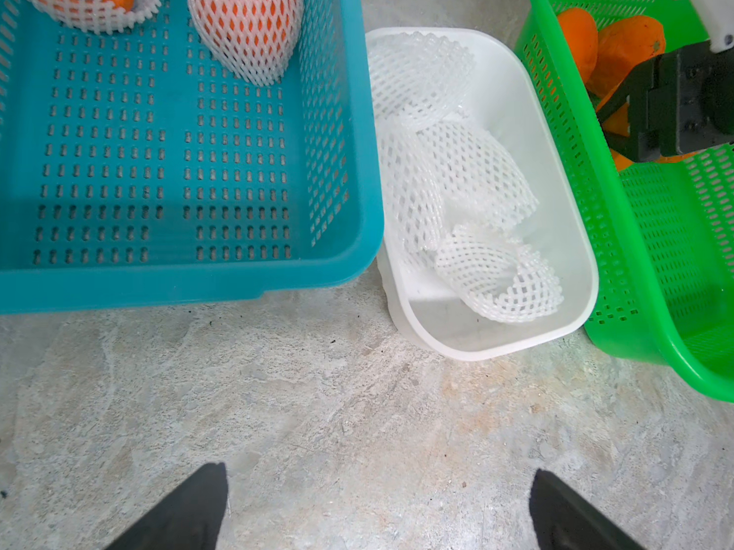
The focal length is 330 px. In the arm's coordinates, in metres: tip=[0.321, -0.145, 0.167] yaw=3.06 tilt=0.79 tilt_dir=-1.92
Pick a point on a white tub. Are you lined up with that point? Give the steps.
White tub: pixel (485, 351)
Where the gripper would land if lowered straight down: (327, 424)
Offset right in the picture ≈ 0.092 m
Offset up in the picture ≈ 0.043 m
Picture right, in the arm's axes = (cos(yaw), sin(yaw)) = (cos(3.06), sin(3.06)) = (-0.997, 0.082)
Picture up, in the arm's axes = (-sin(yaw), cos(yaw)) = (-0.082, -0.997)
Move = offset right × picture right + offset up × picture up = 0.092 × (-0.997, 0.082) + 0.043 × (-0.082, -0.997) = (-0.095, -0.035) m
Goal = tip + move = (0.321, -0.145) + (-0.095, -0.035) = (0.226, -0.180) m
Distance to move = √((-0.095)² + (-0.035)²) = 0.101 m
Lined up (within 0.02 m)? 0.101 ≥ 0.02, so no
